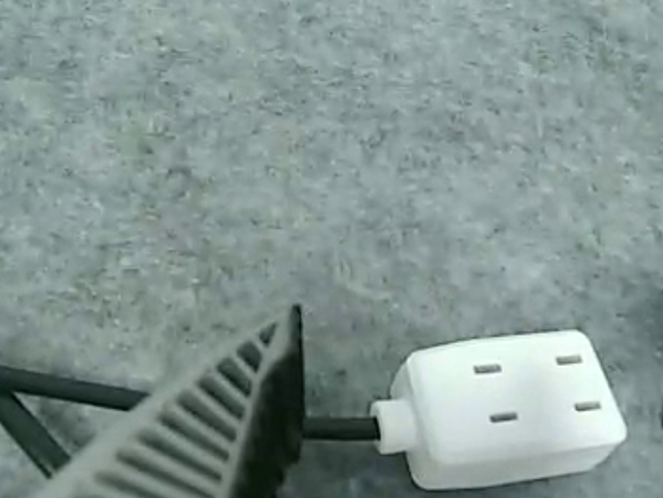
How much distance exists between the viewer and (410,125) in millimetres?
262

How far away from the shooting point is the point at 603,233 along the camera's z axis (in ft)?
0.833

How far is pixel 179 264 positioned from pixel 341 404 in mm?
53

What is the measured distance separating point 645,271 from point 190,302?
13.2 cm

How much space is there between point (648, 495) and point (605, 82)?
14.8 centimetres

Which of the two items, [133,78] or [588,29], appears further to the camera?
[588,29]

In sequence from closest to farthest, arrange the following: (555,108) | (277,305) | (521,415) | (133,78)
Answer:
(521,415) → (277,305) → (133,78) → (555,108)

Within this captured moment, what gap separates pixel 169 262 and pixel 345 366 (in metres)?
0.051

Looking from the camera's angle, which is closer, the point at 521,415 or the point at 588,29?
the point at 521,415

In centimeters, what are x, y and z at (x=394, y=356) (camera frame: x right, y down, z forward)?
(1.6, 2.7, 21.5)

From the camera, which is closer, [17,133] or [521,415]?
[521,415]

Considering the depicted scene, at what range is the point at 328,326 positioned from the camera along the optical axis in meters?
0.216

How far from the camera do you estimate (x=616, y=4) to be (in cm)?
32.4

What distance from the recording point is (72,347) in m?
0.199

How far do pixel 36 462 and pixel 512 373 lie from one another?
4.02 inches

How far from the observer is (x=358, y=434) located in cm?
19.5

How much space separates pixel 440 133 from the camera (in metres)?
0.263

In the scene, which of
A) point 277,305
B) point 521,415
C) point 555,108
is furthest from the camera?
point 555,108

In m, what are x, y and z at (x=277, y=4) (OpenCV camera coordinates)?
(-0.018, -0.081, 0.281)

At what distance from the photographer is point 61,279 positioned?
20.8cm

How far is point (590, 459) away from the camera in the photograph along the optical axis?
19.6 cm

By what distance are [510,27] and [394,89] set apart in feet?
0.203

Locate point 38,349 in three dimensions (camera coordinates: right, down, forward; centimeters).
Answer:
(-6.4, 2.2, 19.7)
